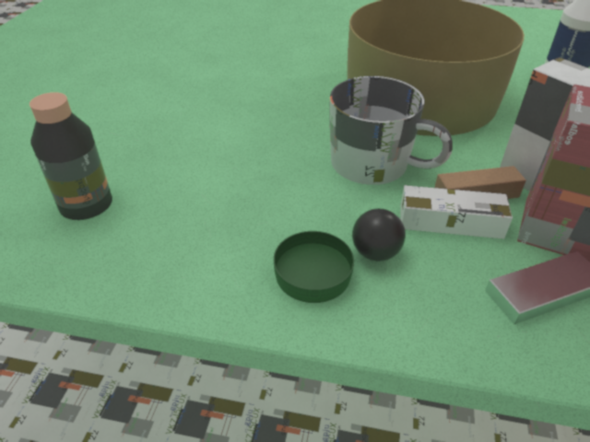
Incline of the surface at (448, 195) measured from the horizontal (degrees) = 0
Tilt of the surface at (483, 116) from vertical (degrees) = 6
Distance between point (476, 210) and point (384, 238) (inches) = 4.0
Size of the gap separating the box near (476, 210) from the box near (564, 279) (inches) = 1.8
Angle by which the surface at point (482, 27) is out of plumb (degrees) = 1
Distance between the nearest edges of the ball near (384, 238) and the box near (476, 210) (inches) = 0.7
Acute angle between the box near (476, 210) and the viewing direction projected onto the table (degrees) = 82
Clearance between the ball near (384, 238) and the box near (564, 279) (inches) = 2.9
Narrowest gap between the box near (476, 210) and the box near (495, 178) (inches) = 0.2
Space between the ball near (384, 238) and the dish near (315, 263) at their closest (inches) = 0.2
